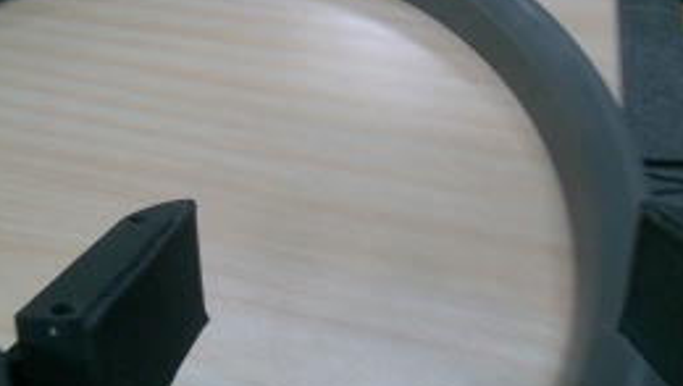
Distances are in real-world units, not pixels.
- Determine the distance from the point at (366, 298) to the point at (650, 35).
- Looks like 121.6 cm.
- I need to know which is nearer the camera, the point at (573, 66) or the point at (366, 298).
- The point at (366, 298) is the nearer one.
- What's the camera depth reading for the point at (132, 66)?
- Its depth is about 19.0 cm.
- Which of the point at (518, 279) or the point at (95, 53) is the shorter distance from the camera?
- The point at (518, 279) is nearer the lens.
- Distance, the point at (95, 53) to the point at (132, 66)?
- Estimated: 1.5 cm.
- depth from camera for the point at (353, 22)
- 20.0 cm from the camera.
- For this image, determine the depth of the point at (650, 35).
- It's roughly 113.2 cm from the lens.
